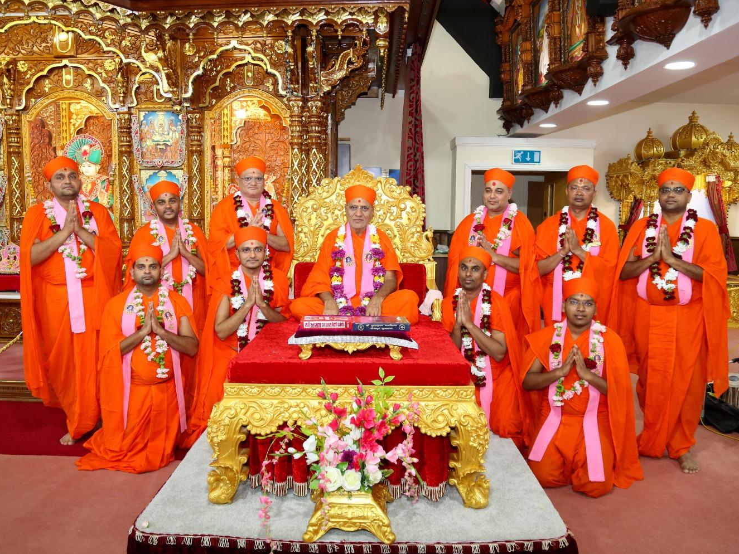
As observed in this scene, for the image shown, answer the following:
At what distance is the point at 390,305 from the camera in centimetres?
401

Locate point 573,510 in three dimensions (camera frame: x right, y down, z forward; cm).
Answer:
(135, 155, 355)

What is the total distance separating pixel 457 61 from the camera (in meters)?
10.8

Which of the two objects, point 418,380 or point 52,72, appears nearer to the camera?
point 418,380

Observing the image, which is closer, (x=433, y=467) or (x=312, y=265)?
(x=433, y=467)

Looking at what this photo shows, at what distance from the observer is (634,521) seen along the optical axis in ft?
11.2

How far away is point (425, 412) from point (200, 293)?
286cm

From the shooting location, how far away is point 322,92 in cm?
721

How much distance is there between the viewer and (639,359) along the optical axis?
4.56 meters

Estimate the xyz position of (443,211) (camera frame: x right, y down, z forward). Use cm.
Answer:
(153, -135, 1105)

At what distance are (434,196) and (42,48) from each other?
7.11 m

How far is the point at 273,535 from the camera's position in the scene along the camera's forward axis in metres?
2.79

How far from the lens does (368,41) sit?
667cm

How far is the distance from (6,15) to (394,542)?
846 cm

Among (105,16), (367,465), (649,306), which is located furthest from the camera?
(105,16)

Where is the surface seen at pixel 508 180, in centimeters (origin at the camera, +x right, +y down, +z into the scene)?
(123, -86, 477)

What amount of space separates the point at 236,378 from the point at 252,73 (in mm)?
5730

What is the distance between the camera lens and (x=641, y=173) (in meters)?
9.99

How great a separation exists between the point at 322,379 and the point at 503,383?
1984 mm

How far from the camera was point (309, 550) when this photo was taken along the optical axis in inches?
109

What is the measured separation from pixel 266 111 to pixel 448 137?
4557 millimetres

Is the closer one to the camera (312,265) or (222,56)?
(312,265)

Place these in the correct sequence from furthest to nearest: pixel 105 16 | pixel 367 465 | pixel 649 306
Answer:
pixel 105 16, pixel 649 306, pixel 367 465
